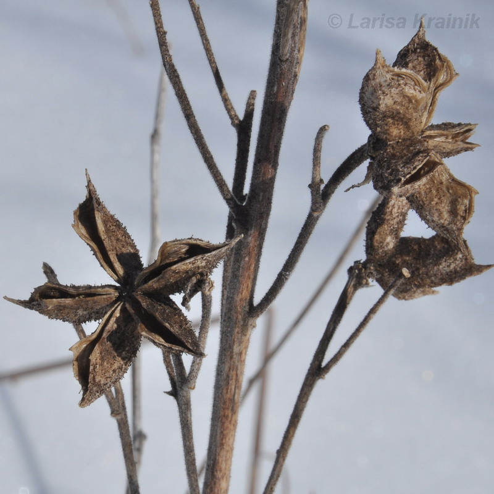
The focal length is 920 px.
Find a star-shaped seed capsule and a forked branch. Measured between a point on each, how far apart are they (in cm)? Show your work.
Star-shaped seed capsule: pixel (125, 297), depth ≈ 9.7 cm
Forked branch: pixel (310, 219), depth ≈ 9.5 cm
Offset in the image plane ≈ 2.1 cm
Depth offset = 9.7 - 9.5 = 0.2 cm
Straight-line distance = sqrt(offset in the image plane^2 + depth offset^2) = sqrt(2.1^2 + 0.2^2) = 2.1 cm
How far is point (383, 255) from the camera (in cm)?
10.0
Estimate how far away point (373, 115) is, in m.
0.089
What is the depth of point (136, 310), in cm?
9.5
